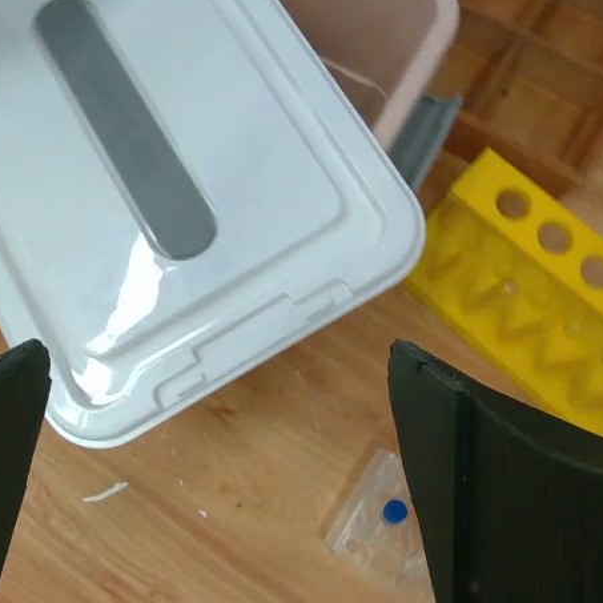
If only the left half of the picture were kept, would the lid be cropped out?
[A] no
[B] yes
A
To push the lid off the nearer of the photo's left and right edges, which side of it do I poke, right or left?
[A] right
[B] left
A
